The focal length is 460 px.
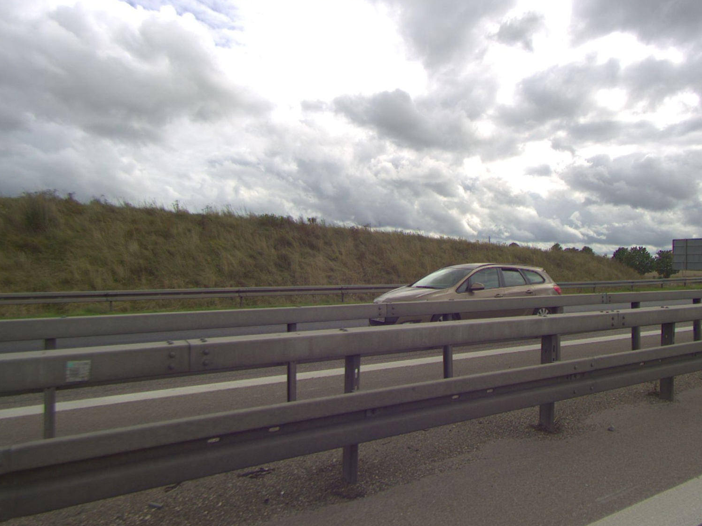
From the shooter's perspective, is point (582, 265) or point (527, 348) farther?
point (582, 265)

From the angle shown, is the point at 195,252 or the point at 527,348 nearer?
the point at 527,348

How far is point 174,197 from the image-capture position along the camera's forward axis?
30.6 m

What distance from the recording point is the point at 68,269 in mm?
22281

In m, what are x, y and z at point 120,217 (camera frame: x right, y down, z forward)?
(-12.98, -2.51, 26.90)

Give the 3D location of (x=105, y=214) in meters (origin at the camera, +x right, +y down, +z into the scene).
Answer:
(-13.61, -2.61, 26.43)

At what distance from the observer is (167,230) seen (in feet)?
90.2

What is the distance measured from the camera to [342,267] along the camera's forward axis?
1208 inches

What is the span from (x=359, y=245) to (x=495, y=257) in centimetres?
1446

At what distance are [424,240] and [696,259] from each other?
83.3ft

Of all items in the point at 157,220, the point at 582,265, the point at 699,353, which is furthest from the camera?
the point at 582,265

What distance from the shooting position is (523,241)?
164 ft

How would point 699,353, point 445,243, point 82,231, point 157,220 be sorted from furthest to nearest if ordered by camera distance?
point 445,243 > point 157,220 > point 82,231 > point 699,353

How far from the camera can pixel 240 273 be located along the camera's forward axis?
26.3 meters

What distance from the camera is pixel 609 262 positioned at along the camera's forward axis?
5165cm

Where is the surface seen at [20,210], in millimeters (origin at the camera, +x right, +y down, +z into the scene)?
(-16844, -2591, 24581)

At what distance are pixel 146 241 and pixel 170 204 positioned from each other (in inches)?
216

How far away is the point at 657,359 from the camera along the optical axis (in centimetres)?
447

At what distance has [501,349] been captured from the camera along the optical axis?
295 inches

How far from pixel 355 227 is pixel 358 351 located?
105ft

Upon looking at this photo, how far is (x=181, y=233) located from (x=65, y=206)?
5.98 metres

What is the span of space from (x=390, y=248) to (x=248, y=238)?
11.0m
